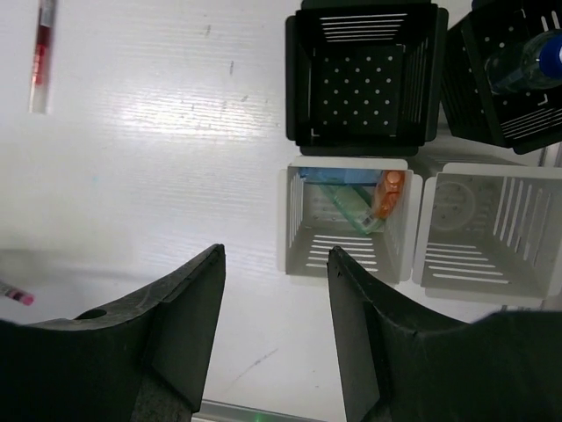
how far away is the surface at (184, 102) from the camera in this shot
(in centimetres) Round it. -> Approximately 32 cm.
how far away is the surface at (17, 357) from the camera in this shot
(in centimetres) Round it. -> Approximately 4 cm.
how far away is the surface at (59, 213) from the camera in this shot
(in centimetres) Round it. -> Approximately 37 cm.
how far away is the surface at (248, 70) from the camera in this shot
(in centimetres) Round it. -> Approximately 30 cm.
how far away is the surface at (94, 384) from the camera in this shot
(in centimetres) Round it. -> Approximately 6 cm.
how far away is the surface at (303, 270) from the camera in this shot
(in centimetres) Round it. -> Approximately 24 cm.
